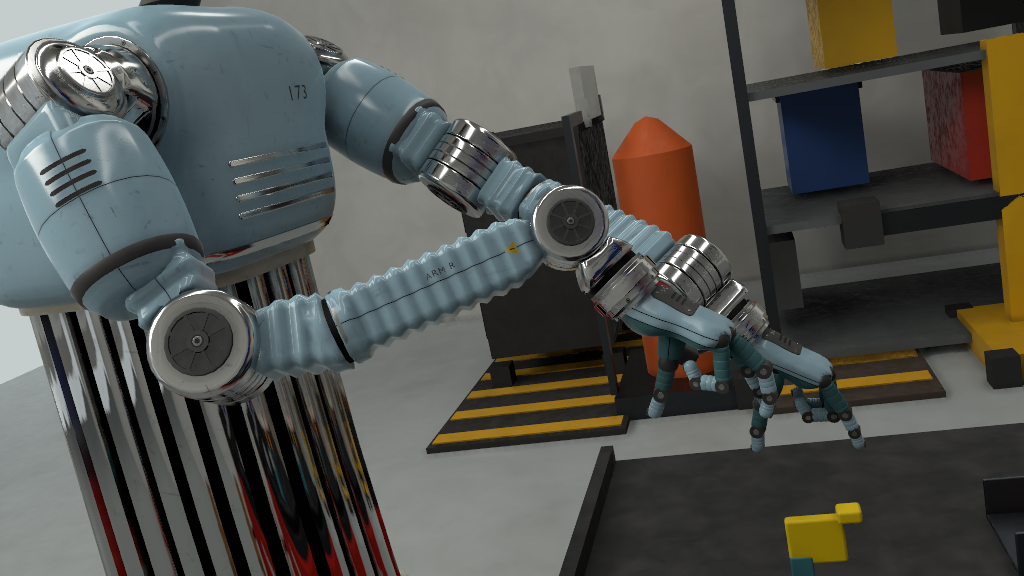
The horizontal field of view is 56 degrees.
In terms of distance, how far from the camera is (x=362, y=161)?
1204 mm

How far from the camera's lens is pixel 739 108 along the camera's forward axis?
154.19 inches

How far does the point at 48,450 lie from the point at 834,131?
441.3 cm

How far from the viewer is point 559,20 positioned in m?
5.846

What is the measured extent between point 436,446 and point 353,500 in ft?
9.416

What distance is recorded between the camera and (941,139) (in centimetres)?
449.0

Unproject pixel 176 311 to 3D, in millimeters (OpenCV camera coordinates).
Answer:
(-279, 20, 796)

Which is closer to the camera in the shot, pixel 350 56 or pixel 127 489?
pixel 127 489

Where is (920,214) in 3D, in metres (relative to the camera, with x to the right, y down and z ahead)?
(1.648, -0.296, 3.860)

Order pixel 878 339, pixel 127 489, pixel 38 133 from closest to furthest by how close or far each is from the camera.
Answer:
1. pixel 38 133
2. pixel 127 489
3. pixel 878 339

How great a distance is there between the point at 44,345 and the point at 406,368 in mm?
4383

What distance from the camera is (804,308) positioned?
15.747 ft

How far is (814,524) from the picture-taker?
846 millimetres

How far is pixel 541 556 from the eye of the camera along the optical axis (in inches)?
116.09

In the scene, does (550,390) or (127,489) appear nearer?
(127,489)

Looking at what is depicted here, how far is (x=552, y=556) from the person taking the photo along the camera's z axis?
2935 mm

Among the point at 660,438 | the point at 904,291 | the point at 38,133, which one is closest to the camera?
the point at 38,133

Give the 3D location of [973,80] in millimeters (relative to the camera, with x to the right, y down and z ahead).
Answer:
(1896, -853, 3932)

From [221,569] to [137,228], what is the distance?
0.470 m

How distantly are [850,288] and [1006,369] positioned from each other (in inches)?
59.56

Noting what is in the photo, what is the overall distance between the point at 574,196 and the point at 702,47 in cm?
518.8

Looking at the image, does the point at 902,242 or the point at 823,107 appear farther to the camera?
the point at 902,242

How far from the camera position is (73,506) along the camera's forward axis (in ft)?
13.907
